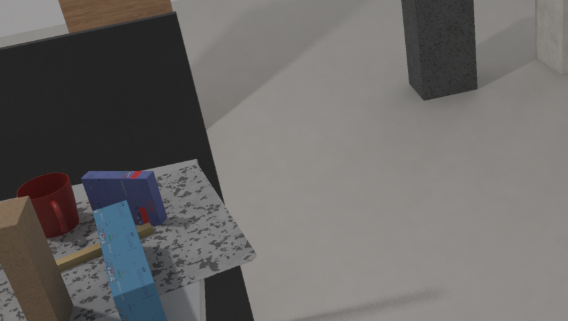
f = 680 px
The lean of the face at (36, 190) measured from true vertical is 3°.
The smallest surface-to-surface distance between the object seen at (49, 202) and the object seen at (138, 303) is 88 mm.
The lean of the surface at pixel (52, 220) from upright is 6°.
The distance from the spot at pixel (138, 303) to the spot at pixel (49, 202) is 346 mm.
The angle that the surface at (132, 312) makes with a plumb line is 0°.
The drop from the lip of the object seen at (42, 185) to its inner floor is 73 mm.
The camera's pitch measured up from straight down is 63°.
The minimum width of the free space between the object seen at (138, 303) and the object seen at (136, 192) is 55 mm.
